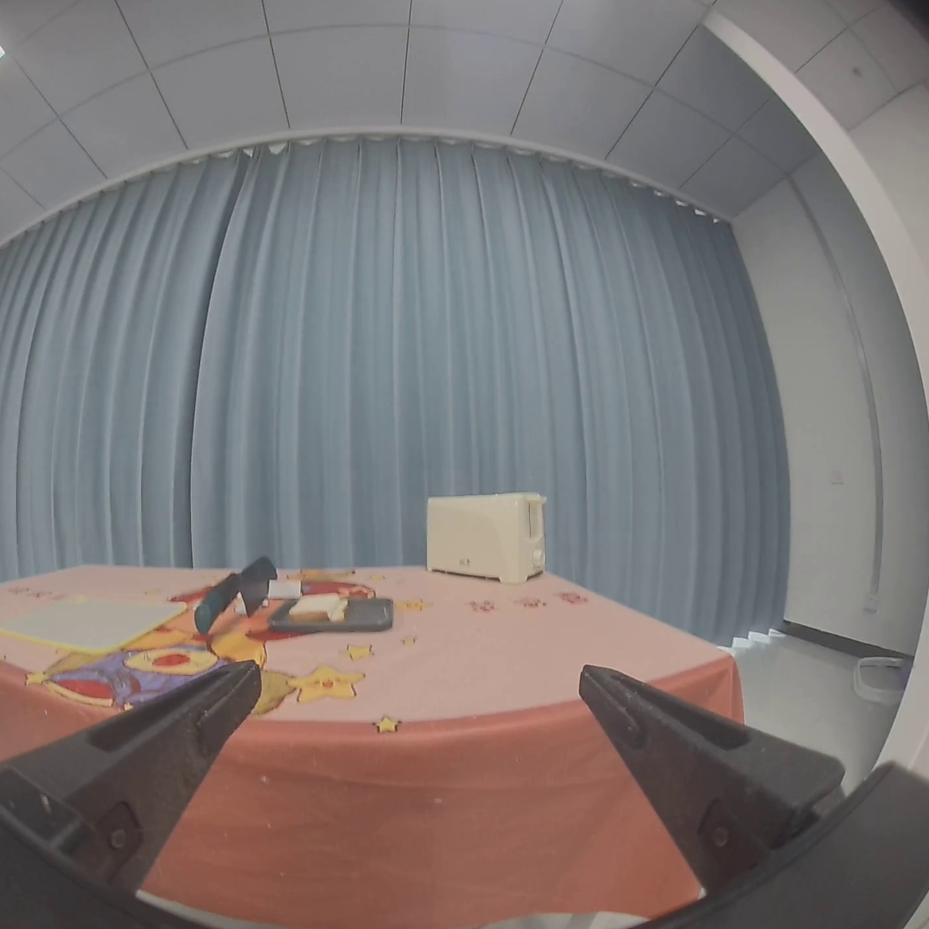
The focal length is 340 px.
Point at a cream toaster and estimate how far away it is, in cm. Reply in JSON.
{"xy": [477, 534], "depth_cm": 64.2}
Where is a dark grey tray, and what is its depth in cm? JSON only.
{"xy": [367, 615], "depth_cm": 42.3}
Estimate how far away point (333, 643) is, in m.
0.35
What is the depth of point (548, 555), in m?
1.35
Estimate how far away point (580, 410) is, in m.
1.35
